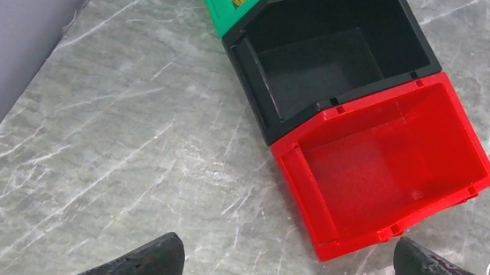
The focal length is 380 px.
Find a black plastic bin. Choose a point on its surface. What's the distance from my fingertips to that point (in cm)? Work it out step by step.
Where the fingertips would meet: at (287, 240), depth ≈ 14.9 cm
Black plastic bin: at (326, 45), depth ≈ 43.7 cm
Forward = object depth − fingertip depth = 43.7 − 14.9 = 28.8 cm
Right of the fingertips ≈ 3.3 cm
Down from the fingertips ≈ -19.0 cm
Straight-line distance = √(forward² + right² + down²) = √(28.8² + 3.3² + (-19.0)²) = 34.7 cm
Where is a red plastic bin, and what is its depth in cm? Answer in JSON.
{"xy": [382, 161], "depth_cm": 41.8}
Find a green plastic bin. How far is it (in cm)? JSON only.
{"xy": [227, 14], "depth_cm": 37.0}
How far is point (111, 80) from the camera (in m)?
0.37
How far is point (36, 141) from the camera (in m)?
0.34
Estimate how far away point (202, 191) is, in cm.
36.5
